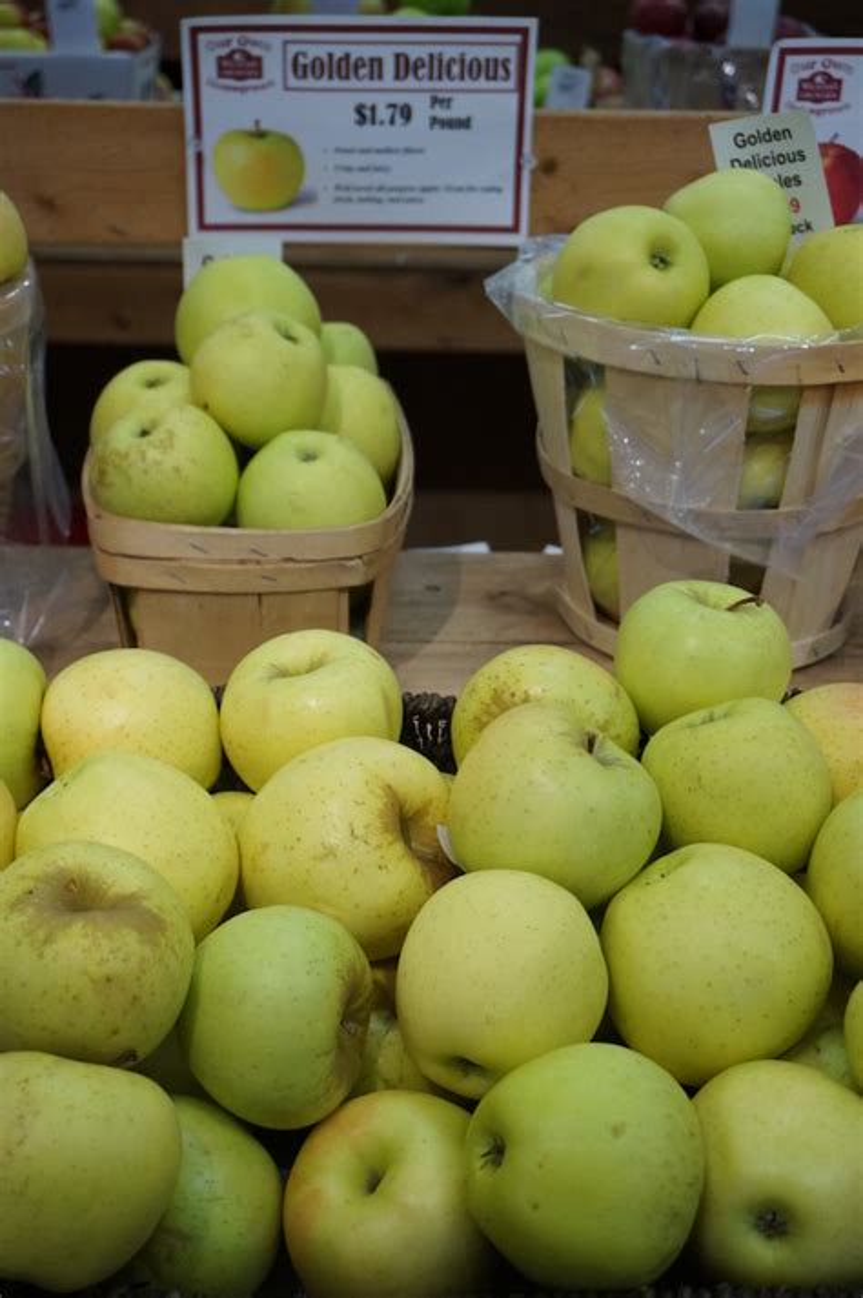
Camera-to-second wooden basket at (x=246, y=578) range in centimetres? 105.1
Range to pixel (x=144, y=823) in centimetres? 79.9
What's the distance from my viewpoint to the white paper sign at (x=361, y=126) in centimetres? 126.8
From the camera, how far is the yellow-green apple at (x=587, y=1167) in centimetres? 70.3
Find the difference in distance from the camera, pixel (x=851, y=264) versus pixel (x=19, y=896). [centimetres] 34.2
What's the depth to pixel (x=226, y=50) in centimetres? 123.8
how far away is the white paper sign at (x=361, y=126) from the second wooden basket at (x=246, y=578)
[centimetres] 35.9
